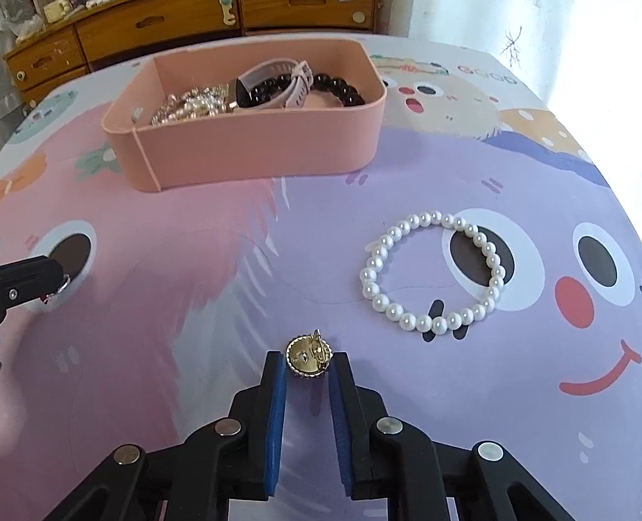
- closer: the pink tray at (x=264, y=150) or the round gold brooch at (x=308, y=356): The round gold brooch.
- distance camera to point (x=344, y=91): 24 cm.
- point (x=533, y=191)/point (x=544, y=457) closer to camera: Point (x=544, y=457).
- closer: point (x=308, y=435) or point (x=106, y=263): Point (x=308, y=435).
